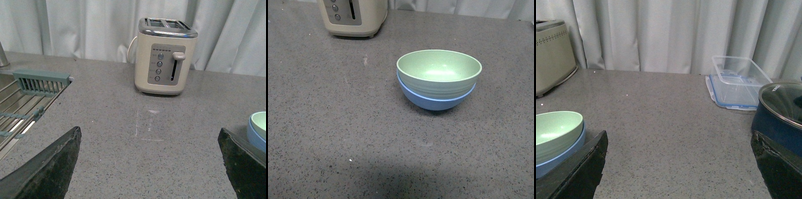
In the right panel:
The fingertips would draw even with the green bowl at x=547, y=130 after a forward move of 0.185 m.
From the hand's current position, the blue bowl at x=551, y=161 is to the left.
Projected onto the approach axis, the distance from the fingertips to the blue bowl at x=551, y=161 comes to 0.095 m.
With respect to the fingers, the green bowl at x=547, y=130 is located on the left.
